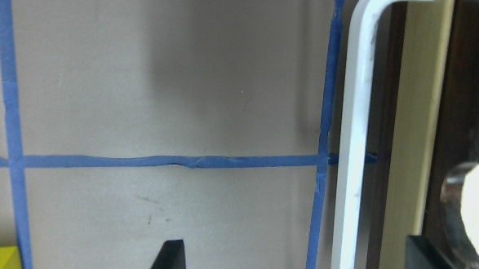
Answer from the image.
gripper to the white bent bar move?? left right up down fwd back
Answer:
40mm right, 105mm up and 42mm forward from the fingertips.
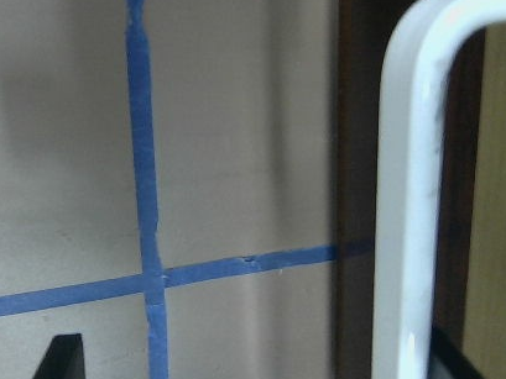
gripper to the white bent bar move?? left right up down fwd back
Answer:
43mm right, 84mm up and 14mm back from the fingertips.
